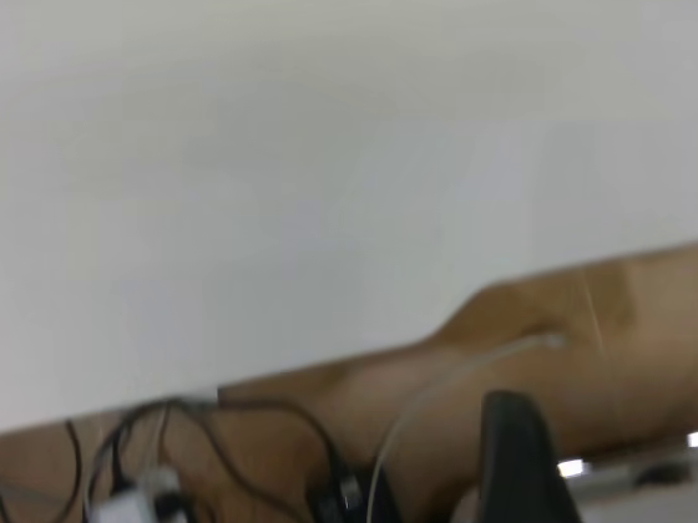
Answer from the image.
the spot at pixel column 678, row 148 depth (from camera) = 0.460 m
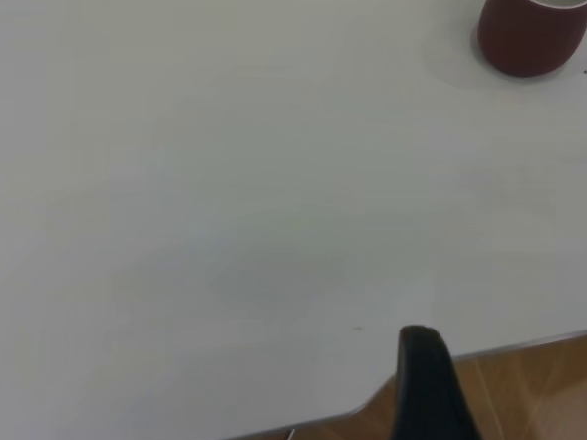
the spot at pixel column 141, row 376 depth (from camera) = 0.471 m
